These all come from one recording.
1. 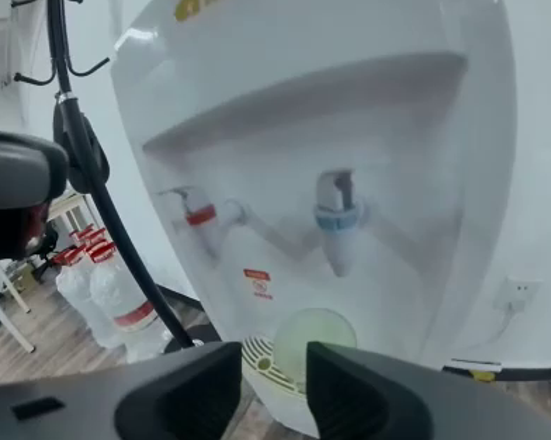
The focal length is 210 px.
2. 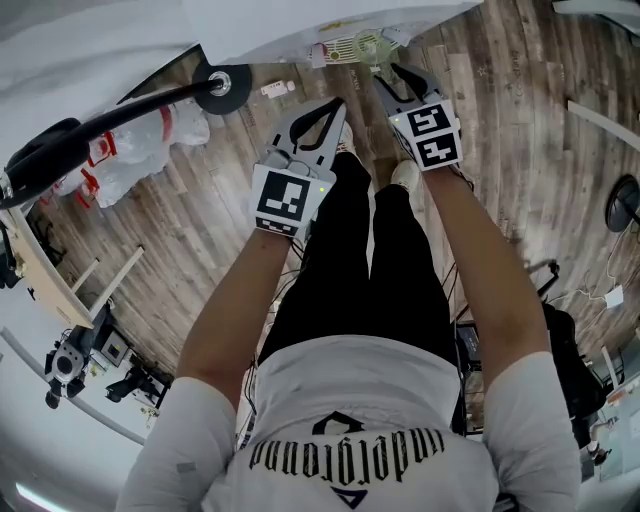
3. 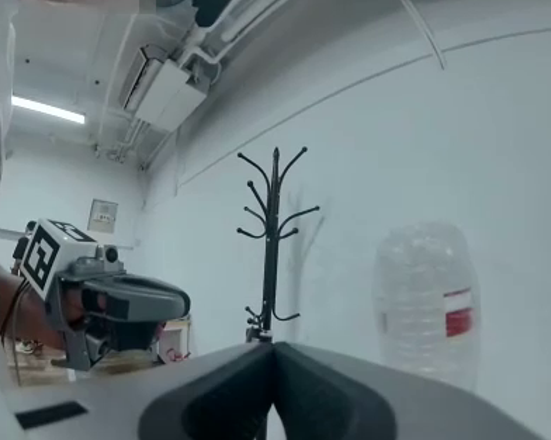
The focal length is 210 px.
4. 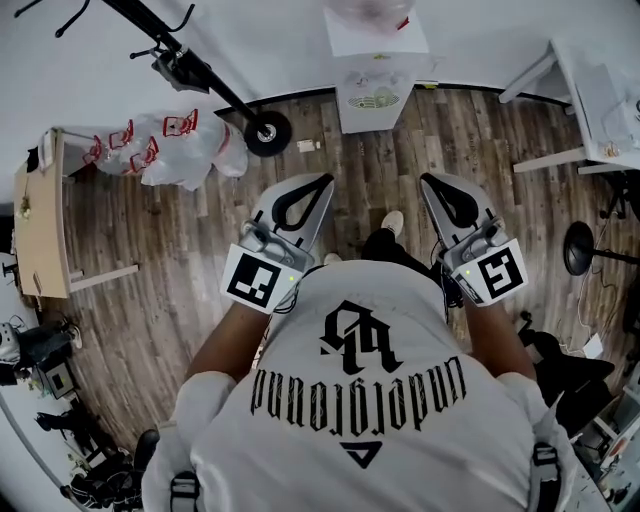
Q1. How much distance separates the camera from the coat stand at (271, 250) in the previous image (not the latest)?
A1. Around 32.6 inches.

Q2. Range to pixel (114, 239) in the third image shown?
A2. Looks like 130.2 inches.

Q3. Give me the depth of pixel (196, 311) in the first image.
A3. It's about 37.8 inches away.

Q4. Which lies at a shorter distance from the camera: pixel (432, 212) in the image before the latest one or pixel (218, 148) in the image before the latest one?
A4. Pixel (432, 212) in the image before the latest one, it seems.

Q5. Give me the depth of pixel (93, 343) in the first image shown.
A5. Depth: 35.5 inches.

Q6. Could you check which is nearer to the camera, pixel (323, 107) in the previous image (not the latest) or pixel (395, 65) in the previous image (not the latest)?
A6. Pixel (395, 65) in the previous image (not the latest) is closest.

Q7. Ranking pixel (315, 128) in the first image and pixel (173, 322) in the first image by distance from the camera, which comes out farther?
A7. The more distant is pixel (173, 322) in the first image.

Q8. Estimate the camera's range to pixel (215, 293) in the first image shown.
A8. I'd estimate 10.4 inches.

